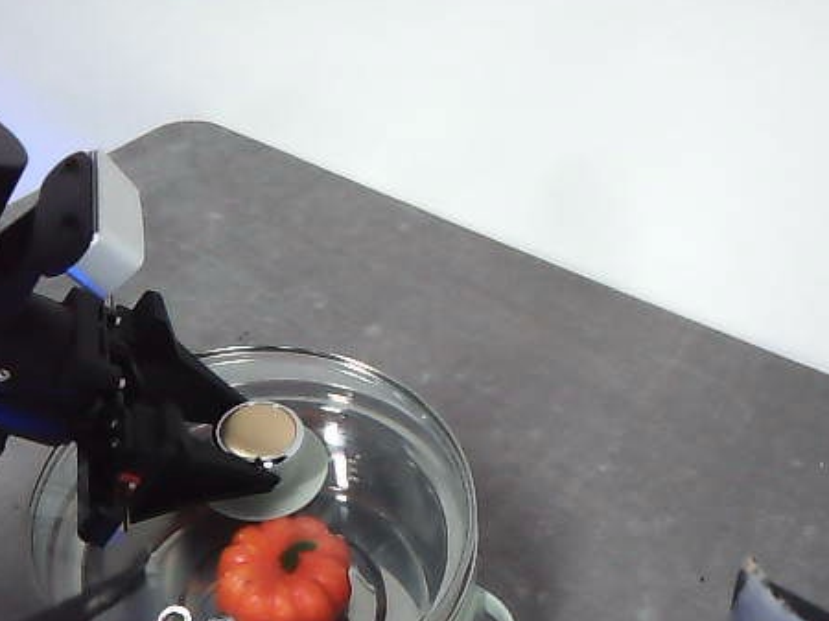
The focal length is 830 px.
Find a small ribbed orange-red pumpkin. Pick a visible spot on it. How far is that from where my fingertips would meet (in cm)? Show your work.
Where the fingertips would meet: at (445, 590), depth: about 13.4 cm
Small ribbed orange-red pumpkin: at (284, 577), depth: about 47.9 cm
Ahead = object depth - fingertip depth = 47.9 - 13.4 = 34.5 cm
Right of the fingertips: about -9.3 cm
Down from the fingertips: about 5.9 cm
Distance = sqrt(ahead^2 + right^2 + down^2) = sqrt(34.5^2 + (-9.3)^2 + 5.9^2) = 36.2 cm
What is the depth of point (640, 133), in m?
0.747
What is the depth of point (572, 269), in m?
0.878
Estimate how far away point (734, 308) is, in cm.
80.5
